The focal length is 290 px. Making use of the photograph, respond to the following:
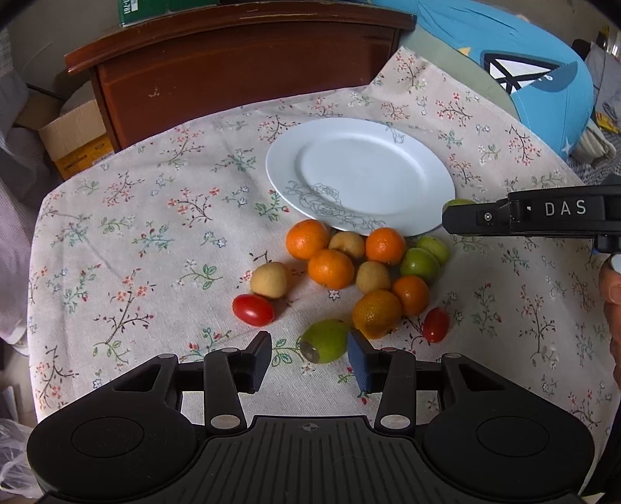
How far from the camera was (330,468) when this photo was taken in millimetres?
47

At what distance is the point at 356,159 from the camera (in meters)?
0.314

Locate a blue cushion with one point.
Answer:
(536, 78)

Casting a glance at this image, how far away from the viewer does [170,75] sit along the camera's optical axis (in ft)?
0.869

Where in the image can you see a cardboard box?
(74, 144)

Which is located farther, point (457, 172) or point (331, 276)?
point (457, 172)

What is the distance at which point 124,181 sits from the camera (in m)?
0.280

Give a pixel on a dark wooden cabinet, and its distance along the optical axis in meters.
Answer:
(241, 66), 0.303 meters

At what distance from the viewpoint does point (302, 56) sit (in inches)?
12.96

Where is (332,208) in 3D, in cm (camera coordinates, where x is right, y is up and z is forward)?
(1.9, 5.3, 25.5)

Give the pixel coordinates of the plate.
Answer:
(361, 175)

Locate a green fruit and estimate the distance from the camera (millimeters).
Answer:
(324, 341), 179 millimeters

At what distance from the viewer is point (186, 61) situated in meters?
0.260

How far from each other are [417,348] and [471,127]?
33.4cm

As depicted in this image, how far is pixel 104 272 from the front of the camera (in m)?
0.213

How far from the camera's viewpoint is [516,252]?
0.260m

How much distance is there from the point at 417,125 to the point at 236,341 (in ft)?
1.297

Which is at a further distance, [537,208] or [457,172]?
[457,172]

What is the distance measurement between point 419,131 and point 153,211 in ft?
1.193

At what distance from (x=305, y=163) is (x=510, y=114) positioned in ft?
0.931

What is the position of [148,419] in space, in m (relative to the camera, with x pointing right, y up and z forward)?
(-0.040, -0.037, 0.055)

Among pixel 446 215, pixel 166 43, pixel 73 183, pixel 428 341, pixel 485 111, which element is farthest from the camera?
pixel 485 111
